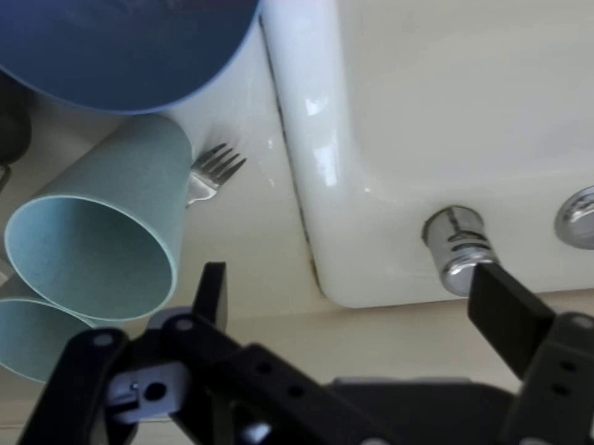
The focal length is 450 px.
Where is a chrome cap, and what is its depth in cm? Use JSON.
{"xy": [458, 247], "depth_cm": 31.3}
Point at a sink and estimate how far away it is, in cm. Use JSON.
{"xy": [317, 93], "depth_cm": 29.5}
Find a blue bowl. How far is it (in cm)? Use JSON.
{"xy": [113, 55], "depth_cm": 26.8}
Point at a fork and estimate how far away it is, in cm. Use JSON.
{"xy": [207, 176], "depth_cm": 34.6}
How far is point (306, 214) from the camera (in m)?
0.363
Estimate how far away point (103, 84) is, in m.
0.257
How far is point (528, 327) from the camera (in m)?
0.127
